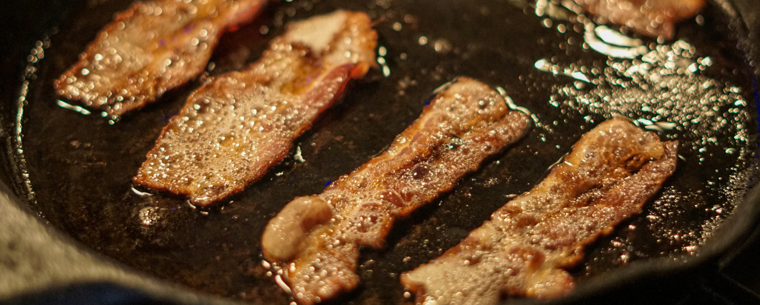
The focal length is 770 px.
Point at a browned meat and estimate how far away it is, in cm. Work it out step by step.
Position in the image: (259, 109)
Endpoints: (157, 189), (368, 22)
Apparent size = √((368 − 157)² + (189 − 22)²) = 269 px
Actual size ≈ 10.5 cm
Depth = focal length × actual size ÷ apparent size = 770 × 10.5 ÷ 269 = 30.1 cm
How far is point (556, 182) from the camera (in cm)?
27.5
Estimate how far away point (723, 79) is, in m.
0.314
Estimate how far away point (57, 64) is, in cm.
33.2
